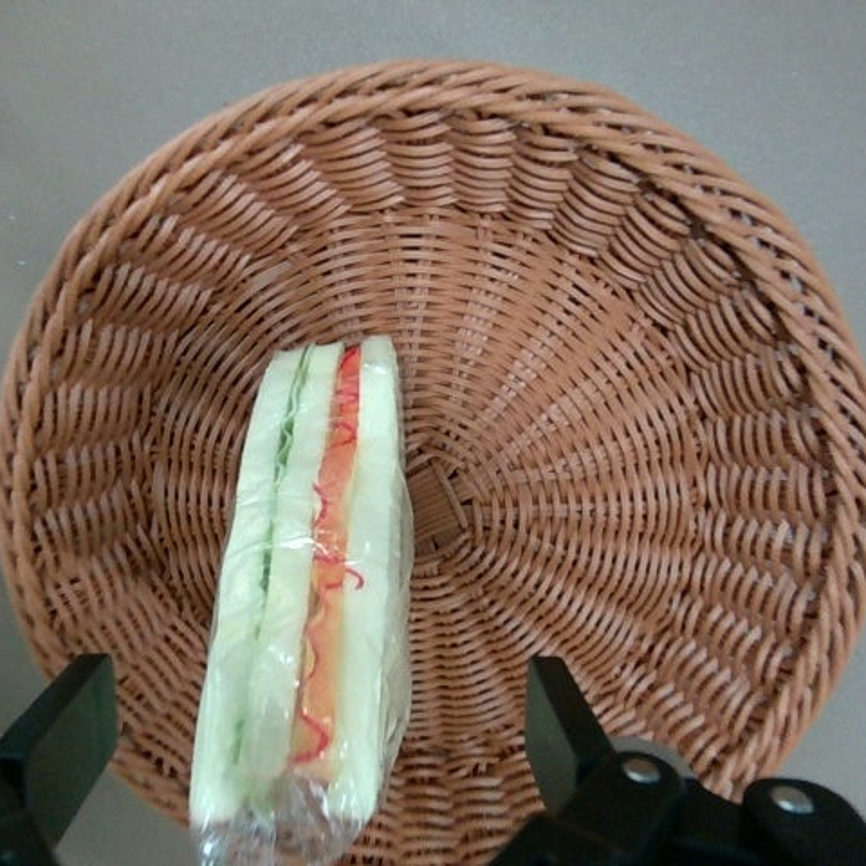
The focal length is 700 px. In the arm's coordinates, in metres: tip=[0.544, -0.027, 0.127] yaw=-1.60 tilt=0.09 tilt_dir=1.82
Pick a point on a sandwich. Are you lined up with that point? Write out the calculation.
Sandwich: at (311, 596)
Going straight down, the gripper lands at: (343, 612)
Offset right in the picture ≈ -0.009 m
Offset up in the picture ≈ 0.004 m
Picture right, in the arm's axes = (cos(yaw), sin(yaw)) = (cos(-1.60), sin(-1.60)) = (-0.029, -1.000)
Picture up, in the arm's axes = (-sin(yaw), cos(yaw)) = (1.000, -0.029)
Move = offset right × picture right + offset up × picture up = -0.009 × (-0.029, -1.000) + 0.004 × (1.000, -0.029) = (0.004, 0.009) m
New position = tip + move = (0.544, -0.027) + (0.004, 0.009) = (0.548, -0.018) m
Length of the move = √(0.004² + 0.009²) = 0.010 m
Lined up (within 0.02 m)? 0.010 < 0.02, so yes
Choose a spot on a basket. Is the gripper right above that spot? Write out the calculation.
Basket: at (626, 361)
Going straight down, the gripper lands at: (343, 612)
Offset right in the picture ≈ 0.093 m
Offset up in the picture ≈ 0.063 m
Picture right, in the arm's axes = (cos(yaw), sin(yaw)) = (cos(-1.60), sin(-1.60)) = (-0.029, -1.000)
Picture up, in the arm's axes = (-sin(yaw), cos(yaw)) = (1.000, -0.029)
Move = offset right × picture right + offset up × picture up = 0.093 × (-0.029, -1.000) + 0.063 × (1.000, -0.029) = (0.060, -0.095) m
New position = tip + move = (0.544, -0.027) + (0.060, -0.095) = (0.604, -0.122) m
Length of the move = √(0.060² + (-0.095)²) = 0.112 m
Lined up (within 0.02 m)? 0.112 ≥ 0.02, so no
